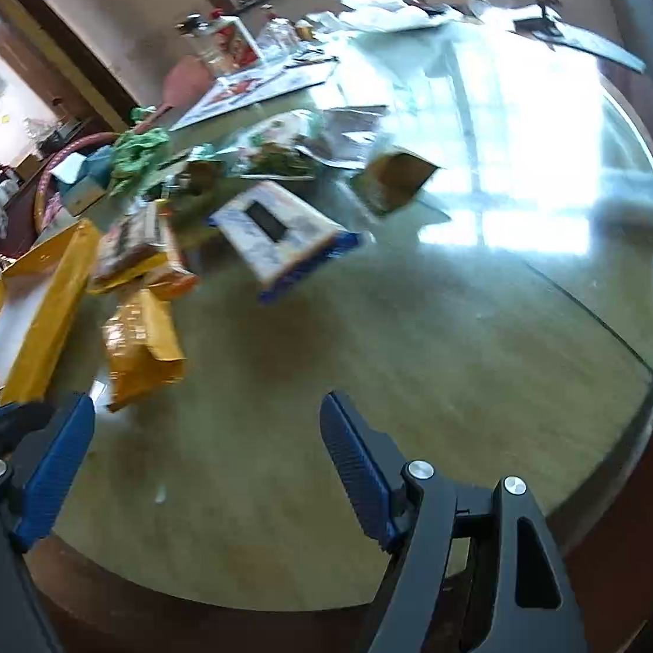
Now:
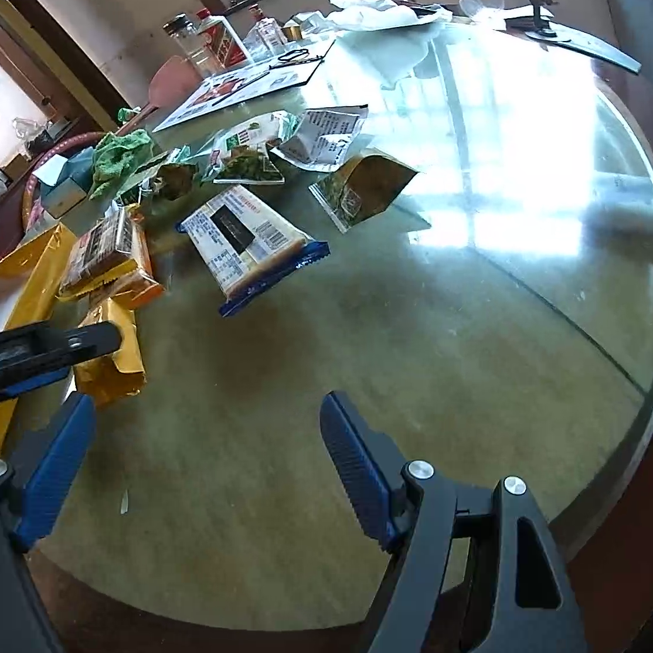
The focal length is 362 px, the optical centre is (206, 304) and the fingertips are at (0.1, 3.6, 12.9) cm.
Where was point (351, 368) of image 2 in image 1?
[384, 357]
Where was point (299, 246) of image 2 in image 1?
[334, 237]
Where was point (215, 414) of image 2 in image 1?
[249, 404]
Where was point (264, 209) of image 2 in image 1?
[296, 203]
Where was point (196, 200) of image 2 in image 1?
[222, 196]
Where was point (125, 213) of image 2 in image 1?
[154, 207]
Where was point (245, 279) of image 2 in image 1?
[283, 269]
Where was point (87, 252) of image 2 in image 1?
[117, 246]
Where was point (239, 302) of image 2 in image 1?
[278, 291]
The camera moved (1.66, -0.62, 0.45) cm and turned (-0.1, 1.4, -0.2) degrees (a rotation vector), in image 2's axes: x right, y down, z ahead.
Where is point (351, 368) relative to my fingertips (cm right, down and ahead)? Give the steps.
In image 1: (384, 357)
Lens distortion: too large to triangulate
Estimated depth: about 18.0 cm
Right of the camera: about 7.8 cm
Down from the camera: about 3.5 cm
Offset = (right, down, depth) - fingertips = (7.8, 3.5, 18.0) - (0.1, 3.6, 12.9) = (7.7, -0.1, 5.1) cm
If I closed now, would that point be between the fingertips? no
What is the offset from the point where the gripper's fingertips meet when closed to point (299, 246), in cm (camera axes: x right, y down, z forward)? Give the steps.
In image 1: (334, 237)
Lens distortion: too large to triangulate
Estimated depth: about 19.4 cm
Right of the camera: about 5.2 cm
Down from the camera: about -3.2 cm
Offset = (right, down, depth) - fingertips = (5.2, -3.2, 19.4) - (0.1, 3.6, 12.9) = (5.1, -6.8, 6.5) cm
If I closed now, would that point be between the fingertips? no
